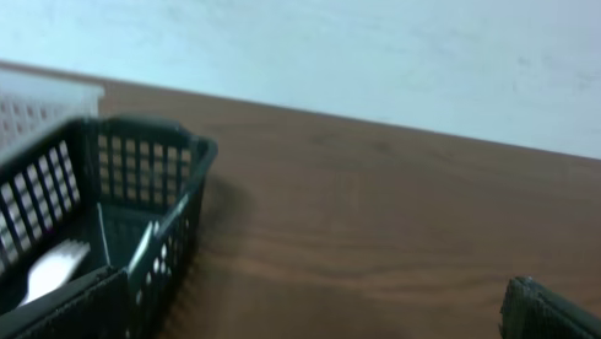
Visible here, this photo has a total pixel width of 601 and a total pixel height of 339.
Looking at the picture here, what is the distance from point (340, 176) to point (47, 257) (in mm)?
299

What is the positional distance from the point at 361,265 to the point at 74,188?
0.253 metres

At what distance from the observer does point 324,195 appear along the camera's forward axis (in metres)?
0.436

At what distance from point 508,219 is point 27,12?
0.701 m

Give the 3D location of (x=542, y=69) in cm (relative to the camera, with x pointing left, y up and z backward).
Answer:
(-35.1, 14.4, -55.6)

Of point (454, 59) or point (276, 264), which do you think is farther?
point (454, 59)

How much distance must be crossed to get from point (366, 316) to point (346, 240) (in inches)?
3.37

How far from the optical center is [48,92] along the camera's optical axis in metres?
0.369

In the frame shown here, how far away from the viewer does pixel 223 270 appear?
0.327 m

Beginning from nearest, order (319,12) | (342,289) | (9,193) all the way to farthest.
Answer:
(9,193)
(342,289)
(319,12)

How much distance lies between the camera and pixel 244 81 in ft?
1.965

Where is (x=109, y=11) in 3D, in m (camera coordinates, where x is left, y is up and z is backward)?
(0.268, 0.222, -0.559)

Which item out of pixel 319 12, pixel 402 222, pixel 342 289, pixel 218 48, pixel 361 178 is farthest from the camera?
pixel 218 48

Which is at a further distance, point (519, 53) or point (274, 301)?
point (519, 53)

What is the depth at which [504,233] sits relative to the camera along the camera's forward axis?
42.1cm

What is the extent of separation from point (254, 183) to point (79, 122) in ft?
0.592

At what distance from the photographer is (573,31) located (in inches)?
20.71

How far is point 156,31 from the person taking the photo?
568 mm

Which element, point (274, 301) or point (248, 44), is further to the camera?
point (248, 44)

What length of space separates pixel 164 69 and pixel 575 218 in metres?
0.589

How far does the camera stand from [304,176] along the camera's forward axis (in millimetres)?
465

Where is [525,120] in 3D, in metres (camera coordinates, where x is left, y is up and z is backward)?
(-0.348, 0.075, -0.599)

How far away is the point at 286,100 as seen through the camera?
611 millimetres
